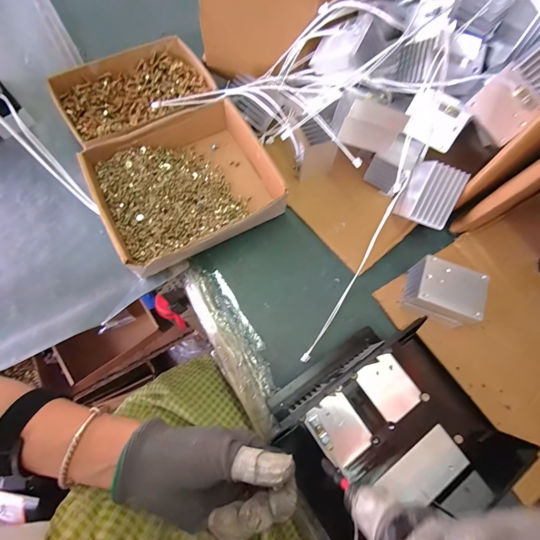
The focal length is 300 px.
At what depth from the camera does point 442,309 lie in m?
0.337

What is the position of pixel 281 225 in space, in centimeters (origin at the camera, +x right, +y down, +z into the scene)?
(1.6, -6.2, 42.0)

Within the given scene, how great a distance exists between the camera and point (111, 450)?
23.0 cm

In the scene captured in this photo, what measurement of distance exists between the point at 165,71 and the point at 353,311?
18.48 inches

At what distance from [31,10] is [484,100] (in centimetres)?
74.6

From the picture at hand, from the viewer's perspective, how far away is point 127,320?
0.755m

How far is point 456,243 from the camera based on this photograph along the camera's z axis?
0.417 metres

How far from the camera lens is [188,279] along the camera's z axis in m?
0.389

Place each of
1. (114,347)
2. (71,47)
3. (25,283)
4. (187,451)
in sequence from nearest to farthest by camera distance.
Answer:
1. (187,451)
2. (25,283)
3. (71,47)
4. (114,347)

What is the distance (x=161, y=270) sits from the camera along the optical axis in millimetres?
386

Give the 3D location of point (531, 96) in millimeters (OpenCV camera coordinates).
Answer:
(289, -192, 334)

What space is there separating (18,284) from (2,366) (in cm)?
10.0

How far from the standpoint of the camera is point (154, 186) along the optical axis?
0.395m

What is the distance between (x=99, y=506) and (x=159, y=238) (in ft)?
0.842

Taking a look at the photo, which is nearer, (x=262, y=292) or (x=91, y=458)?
(x=91, y=458)

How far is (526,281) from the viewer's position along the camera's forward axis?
1.345ft

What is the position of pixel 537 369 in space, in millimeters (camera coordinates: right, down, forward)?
(329, 123, 372)

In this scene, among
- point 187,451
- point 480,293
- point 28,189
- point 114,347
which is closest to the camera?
point 187,451

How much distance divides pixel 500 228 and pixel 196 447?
0.474 metres

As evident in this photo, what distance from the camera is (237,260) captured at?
40.0cm

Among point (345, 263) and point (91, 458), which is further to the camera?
point (345, 263)

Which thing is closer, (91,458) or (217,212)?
(91,458)

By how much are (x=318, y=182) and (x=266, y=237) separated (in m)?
0.117
